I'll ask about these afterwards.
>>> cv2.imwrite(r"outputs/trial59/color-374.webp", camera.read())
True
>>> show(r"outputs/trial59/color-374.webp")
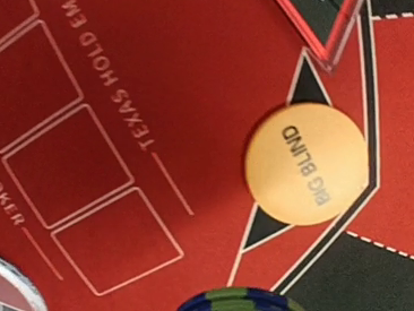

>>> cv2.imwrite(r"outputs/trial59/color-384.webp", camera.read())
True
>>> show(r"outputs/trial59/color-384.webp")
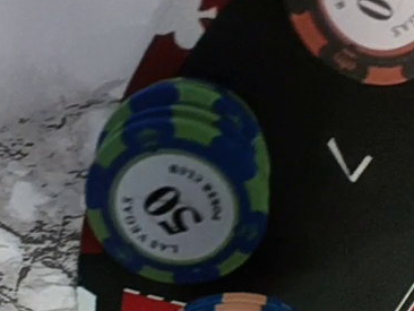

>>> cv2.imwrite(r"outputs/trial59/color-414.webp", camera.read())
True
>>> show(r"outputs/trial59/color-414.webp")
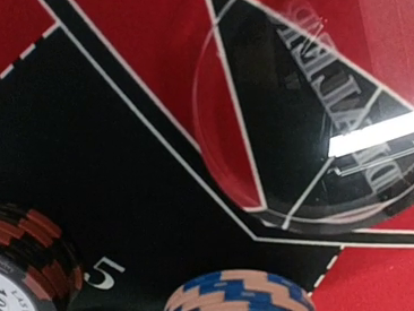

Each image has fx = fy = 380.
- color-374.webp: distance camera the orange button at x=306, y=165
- 141 millimeters
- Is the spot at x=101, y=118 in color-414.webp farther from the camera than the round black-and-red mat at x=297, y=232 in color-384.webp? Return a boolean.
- False
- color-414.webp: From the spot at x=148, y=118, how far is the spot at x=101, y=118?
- 11 millimeters
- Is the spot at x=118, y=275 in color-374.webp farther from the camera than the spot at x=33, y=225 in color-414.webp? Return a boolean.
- True
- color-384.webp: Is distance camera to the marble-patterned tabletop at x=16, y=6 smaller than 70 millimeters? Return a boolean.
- False
